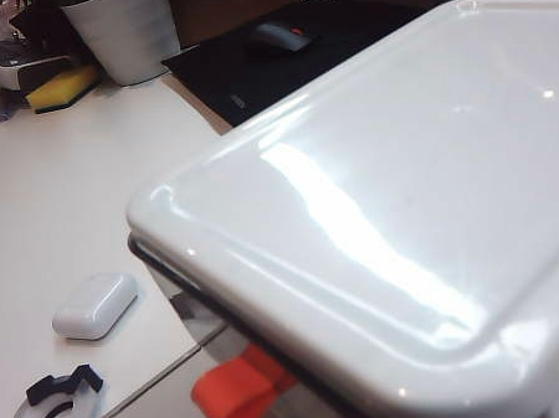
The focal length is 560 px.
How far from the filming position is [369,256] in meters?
0.112

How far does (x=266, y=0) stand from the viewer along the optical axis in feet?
3.172

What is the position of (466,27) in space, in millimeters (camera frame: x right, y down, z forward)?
(67, -65, 201)

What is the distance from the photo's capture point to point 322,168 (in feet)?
0.490

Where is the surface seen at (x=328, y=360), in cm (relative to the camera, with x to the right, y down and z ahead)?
(0.8, 2.6, 9.5)

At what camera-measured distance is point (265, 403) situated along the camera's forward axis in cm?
13.0

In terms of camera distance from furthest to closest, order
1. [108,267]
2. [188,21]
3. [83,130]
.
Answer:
[188,21], [83,130], [108,267]

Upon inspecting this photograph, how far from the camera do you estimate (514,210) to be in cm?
11.0

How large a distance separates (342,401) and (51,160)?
0.705m

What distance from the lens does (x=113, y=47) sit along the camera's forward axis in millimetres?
881

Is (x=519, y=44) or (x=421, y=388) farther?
(x=519, y=44)

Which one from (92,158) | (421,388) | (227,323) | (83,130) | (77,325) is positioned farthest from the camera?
(83,130)

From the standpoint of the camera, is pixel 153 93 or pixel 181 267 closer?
pixel 181 267

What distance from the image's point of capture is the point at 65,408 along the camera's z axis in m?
0.337

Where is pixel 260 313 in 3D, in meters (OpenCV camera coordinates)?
(-0.004, 0.021, 0.111)

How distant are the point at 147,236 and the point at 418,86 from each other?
0.304ft

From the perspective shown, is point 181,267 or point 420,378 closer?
point 420,378

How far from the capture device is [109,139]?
28.54 inches

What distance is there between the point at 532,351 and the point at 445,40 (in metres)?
0.143

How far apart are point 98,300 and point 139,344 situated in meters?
0.045

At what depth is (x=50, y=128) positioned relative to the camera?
33.39 inches

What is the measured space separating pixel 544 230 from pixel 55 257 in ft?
1.567
